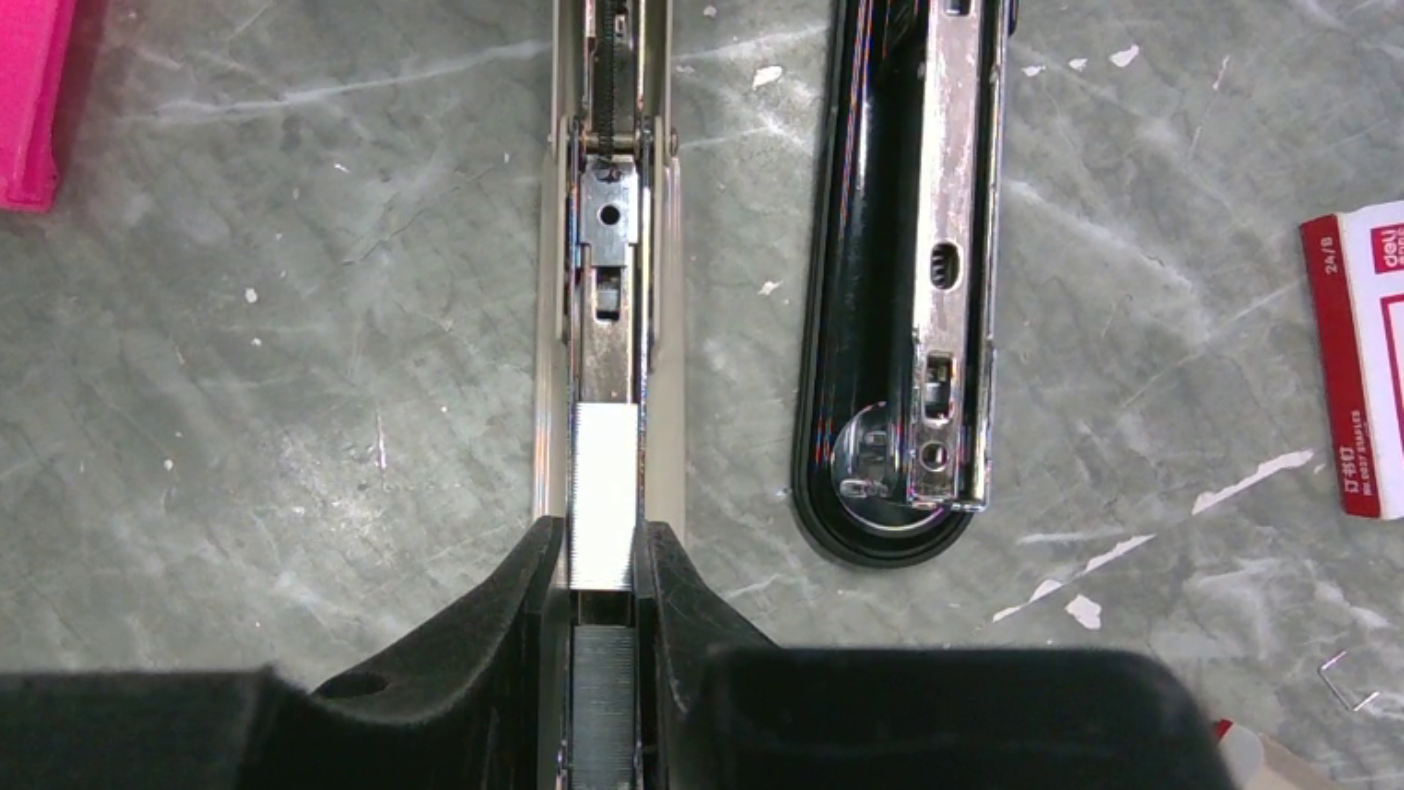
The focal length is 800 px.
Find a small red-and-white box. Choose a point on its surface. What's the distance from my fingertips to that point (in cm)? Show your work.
Where the fingertips would meet: at (606, 539), depth ≈ 14.9 cm
Small red-and-white box: at (1353, 240), depth ≈ 17.1 cm
Forward = object depth - fingertip depth = 17.1 - 14.9 = 2.2 cm
Right of the fingertips ≈ 16.1 cm
Down from the fingertips ≈ -6.2 cm
Distance = √(forward² + right² + down²) = √(2.2² + 16.1² + (-6.2)²) = 17.4 cm
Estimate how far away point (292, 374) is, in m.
0.19
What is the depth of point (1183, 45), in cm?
18.2
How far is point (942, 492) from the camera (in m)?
0.15
